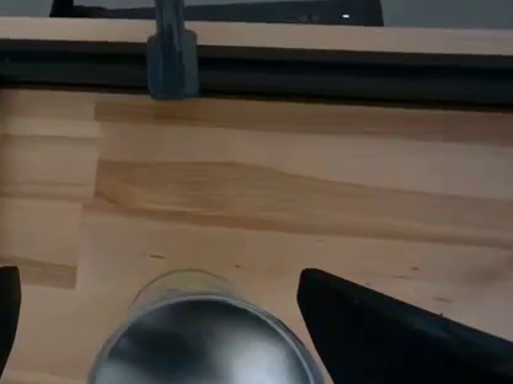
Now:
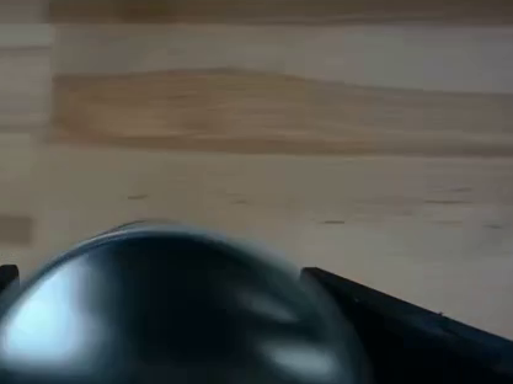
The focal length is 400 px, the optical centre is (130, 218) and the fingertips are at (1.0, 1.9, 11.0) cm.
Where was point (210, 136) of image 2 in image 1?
[217, 213]
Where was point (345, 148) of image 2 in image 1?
[326, 229]
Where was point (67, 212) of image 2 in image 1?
[104, 263]
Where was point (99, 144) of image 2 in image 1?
[129, 214]
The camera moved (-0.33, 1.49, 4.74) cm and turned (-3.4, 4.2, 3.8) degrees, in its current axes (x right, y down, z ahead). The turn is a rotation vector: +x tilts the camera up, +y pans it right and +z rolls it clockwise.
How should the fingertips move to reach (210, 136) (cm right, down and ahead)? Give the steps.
In image 1: (217, 213)
Lens distortion: small
Without the rotation = (217, 213) rotated by (3.4, -4.2, -3.8) degrees = (186, 185)
Shift in y = 185 - 136 = 49 px
Pixels from centre = 185 - 218 = -33 px
Depth = (focal length * move down - pixels from centre * move ahead) / shift = (400 * 1.49 - (-33) * 4.74) / 49 = (596 - (-156.42)) / 49 = 752.42 / 49 = 15.4 cm
Right of the camera = (x - centre x) * depth / focal length = (210 - 130) * 15.4 / 400 = 3.1 cm
Down from the camera = (y - centre y) * depth / focal length = (136 - 218) * 15.4 / 400 = -3.2 cm
From the fingertips = (right, down, depth) - fingertips = (3.1, -3.2, 15.4) - (1.0, 1.9, 11.0) = (2.1, -5.1, 4.4) cm
Is that point where the fingertips would close? no
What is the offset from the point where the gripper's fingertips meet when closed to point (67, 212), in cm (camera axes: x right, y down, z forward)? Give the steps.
In image 1: (104, 263)
Lens distortion: small
Without the rotation = (104, 263) rotated by (3.4, -4.2, -3.8) degrees = (77, 242)
Shift in y = 242 - 212 = 30 px
Pixels from centre = 242 - 218 = 24 px
Depth = (focal length * move down - pixels from centre * move ahead) / shift = (400 * 1.49 - 24 * 4.74) / 30 = (596 - 113.76) / 30 = 482.24 / 30 = 16.1 cm
Right of the camera = (x - centre x) * depth / focal length = (67 - 130) * 16.1 / 400 = -2.5 cm
Down from the camera = (y - centre y) * depth / focal length = (212 - 218) * 16.1 / 400 = -0.2 cm
From the fingertips = (right, down, depth) - fingertips = (-2.5, -0.2, 16.1) - (1.0, 1.9, 11.0) = (-3.5, -2.1, 5.1) cm
Is that point where the fingertips would close? no
